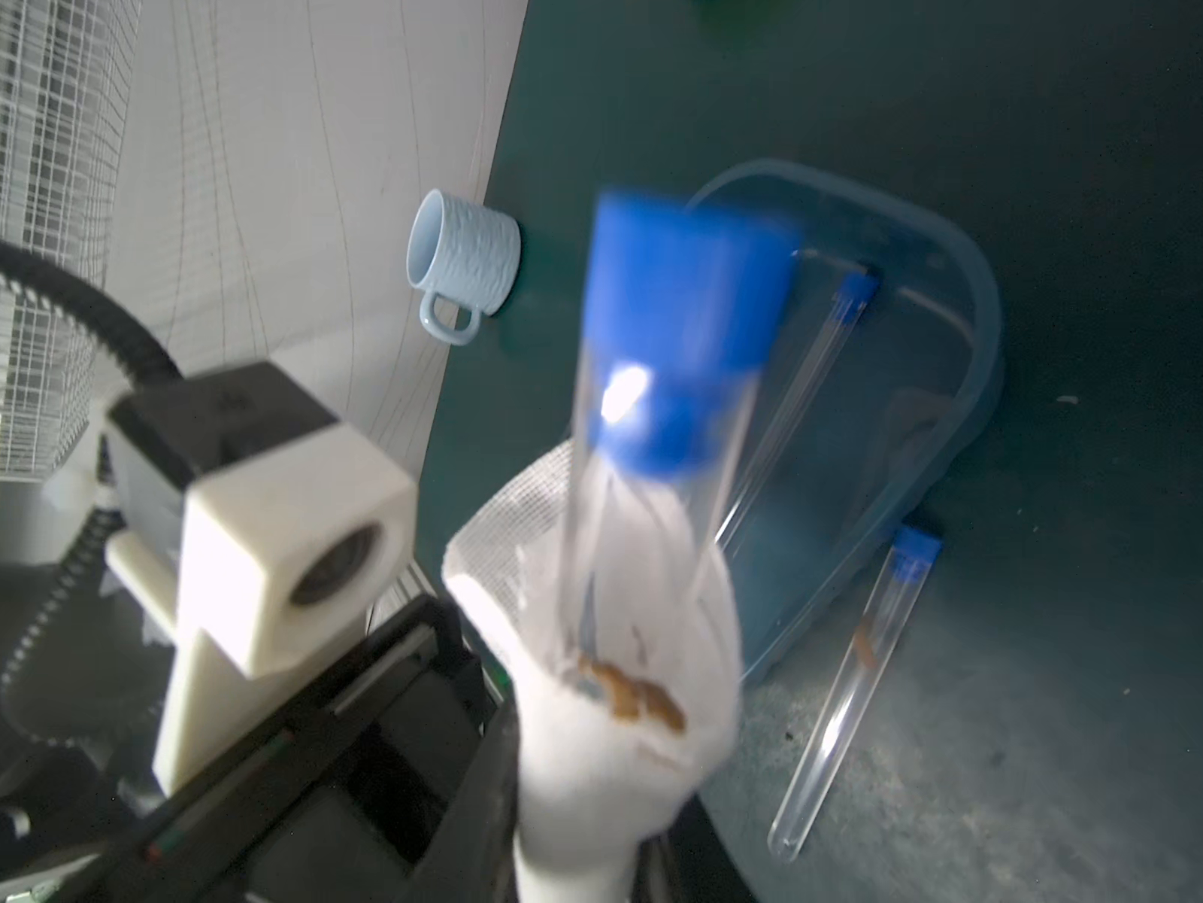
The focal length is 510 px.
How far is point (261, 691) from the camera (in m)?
0.097
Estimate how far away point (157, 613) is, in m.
0.097
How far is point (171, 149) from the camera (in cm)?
47.0
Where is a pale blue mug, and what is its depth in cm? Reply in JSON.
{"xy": [465, 242], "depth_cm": 48.1}
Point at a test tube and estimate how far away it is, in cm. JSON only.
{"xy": [916, 547], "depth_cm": 21.6}
